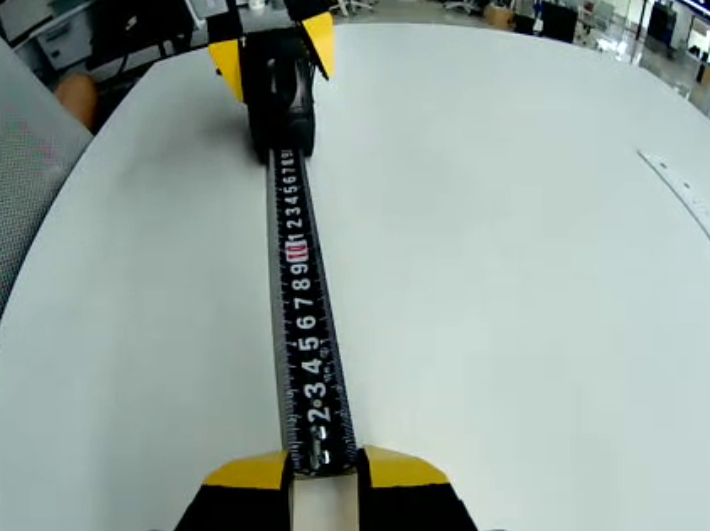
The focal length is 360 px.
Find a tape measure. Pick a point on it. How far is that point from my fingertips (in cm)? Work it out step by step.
Where the fingertips would meet: pixel (325, 448), depth ≈ 12.5 cm
Tape measure: pixel (314, 410), depth ≈ 11.9 cm
Ahead = object depth − fingertip depth = 11.9 − 12.5 = -0.6 cm
Right of the fingertips ≈ -0.4 cm
Down from the fingertips ≈ -1.8 cm
Distance = √(ahead² + right² + down²) = √((-0.6)² + (-0.4)² + (-1.8)²) = 1.9 cm
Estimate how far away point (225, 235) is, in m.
0.203
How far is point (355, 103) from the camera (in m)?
0.291
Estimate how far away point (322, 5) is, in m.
0.191
